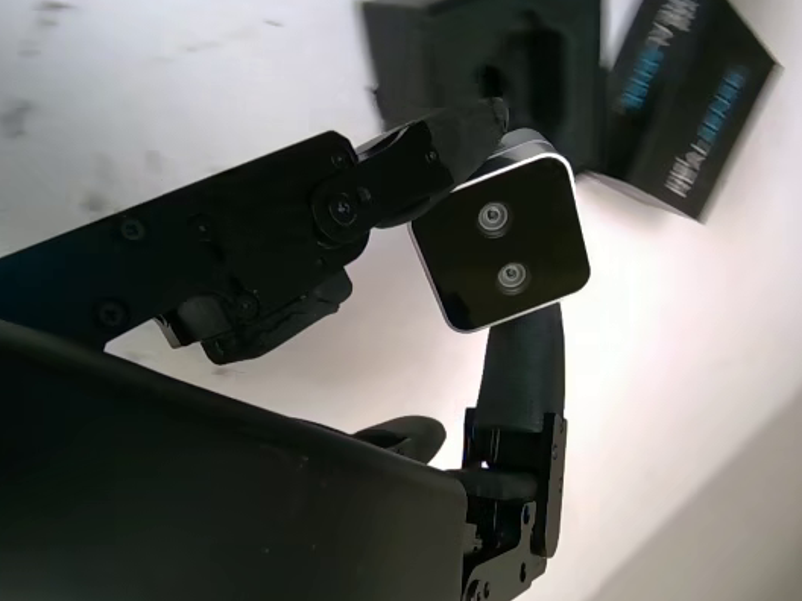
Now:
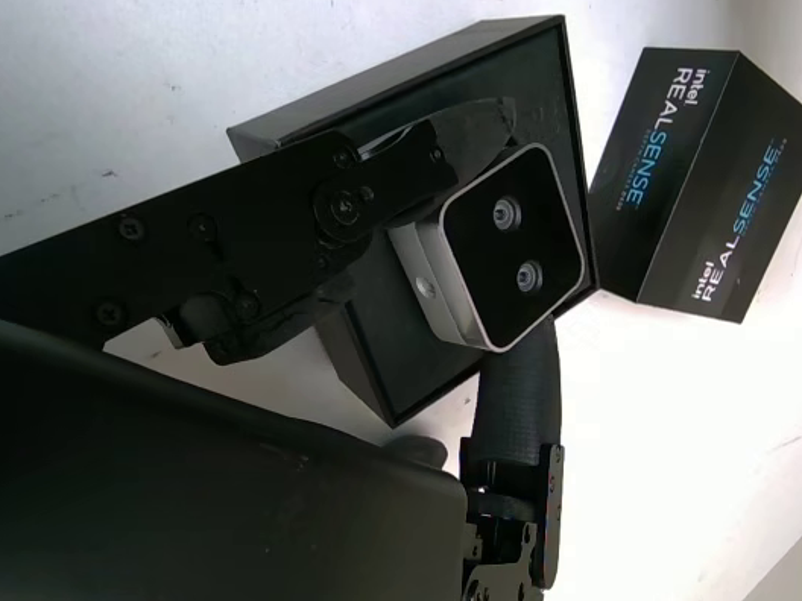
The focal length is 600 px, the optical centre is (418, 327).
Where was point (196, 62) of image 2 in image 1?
out of view
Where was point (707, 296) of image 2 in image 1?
[683, 193]
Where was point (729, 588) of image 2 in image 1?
[672, 491]
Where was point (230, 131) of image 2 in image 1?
[366, 5]
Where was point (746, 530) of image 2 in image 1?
[690, 438]
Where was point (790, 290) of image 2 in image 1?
[741, 218]
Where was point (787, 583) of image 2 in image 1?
[719, 495]
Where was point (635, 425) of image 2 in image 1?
[612, 316]
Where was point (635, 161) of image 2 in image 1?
[636, 74]
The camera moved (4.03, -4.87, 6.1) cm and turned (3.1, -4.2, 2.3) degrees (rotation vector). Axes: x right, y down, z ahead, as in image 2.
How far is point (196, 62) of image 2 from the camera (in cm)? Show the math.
In image 1: out of view, so can't triangulate
Estimated depth ≈ 14.4 cm
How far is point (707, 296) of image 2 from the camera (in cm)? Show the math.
In image 1: (683, 193)
Lens distortion: small
Without the rotation = (683, 193) rotated by (-3.1, 4.2, -2.3) degrees = (729, 211)
Parallax in y = 211 - 296 = -85 px
Pixels from centre = 211 - 327 = -116 px
Depth = (focal length × move down - pixels from centre × move ahead) / parallax = (600 × (-4.87) - (-116) × 6.1) / (-85) = (-2922 - (-707.6)) / (-85) = -2214.4 / (-85) = 26.1 cm
